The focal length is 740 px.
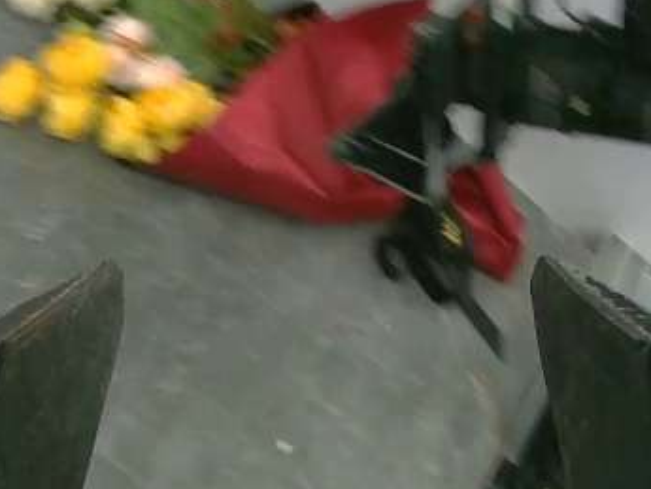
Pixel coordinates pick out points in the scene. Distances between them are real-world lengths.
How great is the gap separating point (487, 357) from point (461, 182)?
0.181 m

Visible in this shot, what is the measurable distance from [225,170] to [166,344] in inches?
6.02

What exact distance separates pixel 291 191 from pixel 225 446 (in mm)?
217

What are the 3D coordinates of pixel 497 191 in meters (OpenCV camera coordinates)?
(0.180, -0.056, 0.772)

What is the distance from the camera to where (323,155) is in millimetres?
662

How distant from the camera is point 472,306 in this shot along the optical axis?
742mm

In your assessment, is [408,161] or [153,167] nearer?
[408,161]

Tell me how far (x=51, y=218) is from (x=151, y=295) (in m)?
0.101

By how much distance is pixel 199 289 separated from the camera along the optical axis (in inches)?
24.34

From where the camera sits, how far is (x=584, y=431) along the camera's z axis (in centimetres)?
12.1

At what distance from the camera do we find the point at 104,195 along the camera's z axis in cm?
62.5

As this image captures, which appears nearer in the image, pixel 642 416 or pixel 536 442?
pixel 642 416

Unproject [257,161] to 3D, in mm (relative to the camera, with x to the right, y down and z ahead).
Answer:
(-57, -71, 621)

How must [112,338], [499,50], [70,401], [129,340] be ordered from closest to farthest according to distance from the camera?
[70,401], [112,338], [499,50], [129,340]

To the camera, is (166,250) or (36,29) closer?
(166,250)

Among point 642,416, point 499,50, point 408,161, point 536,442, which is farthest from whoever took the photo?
point 536,442

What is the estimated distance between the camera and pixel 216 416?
56.7 cm

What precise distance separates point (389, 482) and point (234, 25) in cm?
42.2

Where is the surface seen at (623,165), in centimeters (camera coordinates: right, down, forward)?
(35.5, -9.5, 86.9)

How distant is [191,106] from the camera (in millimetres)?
614

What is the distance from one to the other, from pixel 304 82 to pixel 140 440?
33.1 cm

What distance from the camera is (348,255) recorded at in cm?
71.0

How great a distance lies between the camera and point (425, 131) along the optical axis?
38.6 cm
